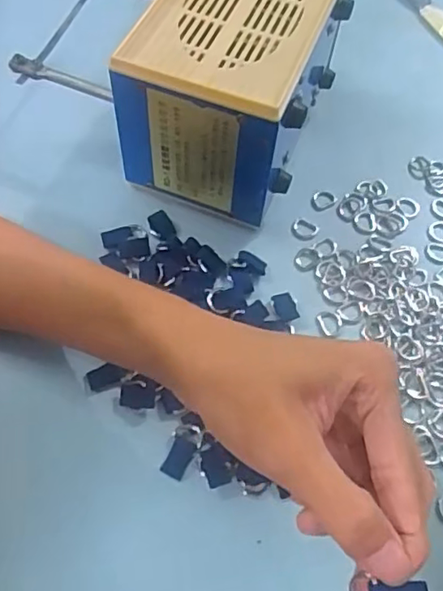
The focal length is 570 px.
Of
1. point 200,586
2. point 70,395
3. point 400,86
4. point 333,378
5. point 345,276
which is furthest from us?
point 400,86

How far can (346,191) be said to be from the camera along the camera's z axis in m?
0.439

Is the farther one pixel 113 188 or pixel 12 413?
pixel 113 188

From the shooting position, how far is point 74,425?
0.356 meters

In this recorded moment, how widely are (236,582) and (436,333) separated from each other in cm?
19.5

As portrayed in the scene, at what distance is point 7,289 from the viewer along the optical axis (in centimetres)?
33.5

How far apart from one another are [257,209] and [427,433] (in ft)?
0.585

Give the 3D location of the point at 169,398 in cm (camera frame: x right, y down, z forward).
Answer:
(-3.2, 6.2, 36.0)

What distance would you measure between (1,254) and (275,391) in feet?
0.601

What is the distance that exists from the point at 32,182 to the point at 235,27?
188 millimetres

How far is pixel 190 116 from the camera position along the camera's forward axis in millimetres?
338

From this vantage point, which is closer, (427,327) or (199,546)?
(199,546)

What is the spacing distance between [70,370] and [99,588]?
120 millimetres

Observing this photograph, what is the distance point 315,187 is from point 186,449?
215mm

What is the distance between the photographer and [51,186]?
0.423 metres

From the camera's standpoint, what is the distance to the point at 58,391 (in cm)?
36.5

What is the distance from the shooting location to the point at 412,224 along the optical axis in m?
0.429

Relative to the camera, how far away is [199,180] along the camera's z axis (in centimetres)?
39.5

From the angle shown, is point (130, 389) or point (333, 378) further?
point (130, 389)

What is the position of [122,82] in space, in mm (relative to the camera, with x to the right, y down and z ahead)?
(-60, -129, 335)

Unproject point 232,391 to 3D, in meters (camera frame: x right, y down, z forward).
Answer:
(0.005, 0.040, 0.251)

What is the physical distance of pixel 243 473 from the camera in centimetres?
34.1

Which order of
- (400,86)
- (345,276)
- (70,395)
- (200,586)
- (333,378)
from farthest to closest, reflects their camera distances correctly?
(400,86)
(345,276)
(70,395)
(200,586)
(333,378)
